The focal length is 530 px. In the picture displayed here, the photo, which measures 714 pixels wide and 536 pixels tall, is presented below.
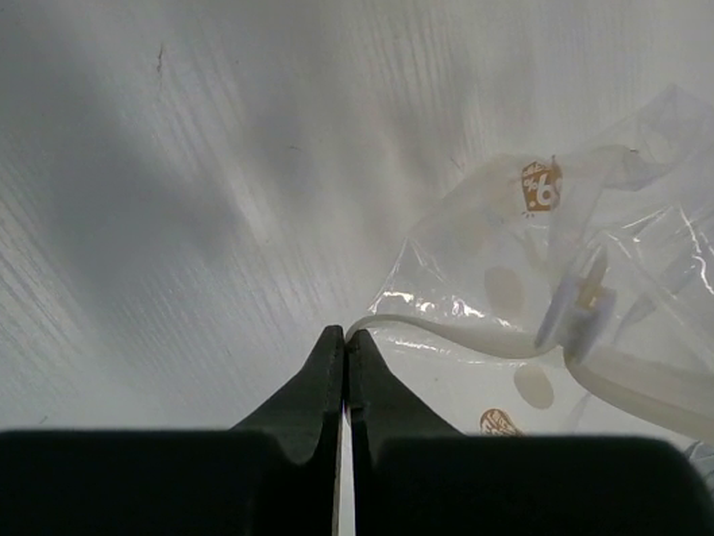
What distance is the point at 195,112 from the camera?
6.74 inches

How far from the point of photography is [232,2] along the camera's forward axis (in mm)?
165

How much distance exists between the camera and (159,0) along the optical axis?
156 millimetres

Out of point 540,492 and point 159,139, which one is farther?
point 159,139

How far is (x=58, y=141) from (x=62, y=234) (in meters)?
0.029

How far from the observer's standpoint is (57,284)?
0.171 m

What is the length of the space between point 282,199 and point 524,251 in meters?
0.121

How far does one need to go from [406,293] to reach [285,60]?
10.8 centimetres

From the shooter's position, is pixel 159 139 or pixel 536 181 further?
pixel 536 181

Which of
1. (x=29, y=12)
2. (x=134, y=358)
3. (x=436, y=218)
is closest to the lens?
(x=29, y=12)

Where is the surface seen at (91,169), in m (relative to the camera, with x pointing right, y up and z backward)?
(-0.083, 0.031, -0.163)

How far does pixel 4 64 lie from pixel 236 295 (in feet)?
0.332

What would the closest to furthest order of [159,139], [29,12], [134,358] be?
[29,12]
[159,139]
[134,358]

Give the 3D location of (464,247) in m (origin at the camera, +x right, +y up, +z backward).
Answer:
(0.048, 0.009, -0.234)

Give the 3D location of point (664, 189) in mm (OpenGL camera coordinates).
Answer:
(166, 42, -282)

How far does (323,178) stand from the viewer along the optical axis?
199 millimetres

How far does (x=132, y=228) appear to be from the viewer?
17.5 centimetres

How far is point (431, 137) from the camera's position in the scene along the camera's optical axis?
8.39 inches

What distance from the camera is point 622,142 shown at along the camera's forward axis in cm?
26.0

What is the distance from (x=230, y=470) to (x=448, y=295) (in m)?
0.213

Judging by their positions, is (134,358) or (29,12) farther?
(134,358)

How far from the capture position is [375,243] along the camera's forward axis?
0.219m

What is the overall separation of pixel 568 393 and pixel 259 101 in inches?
9.27
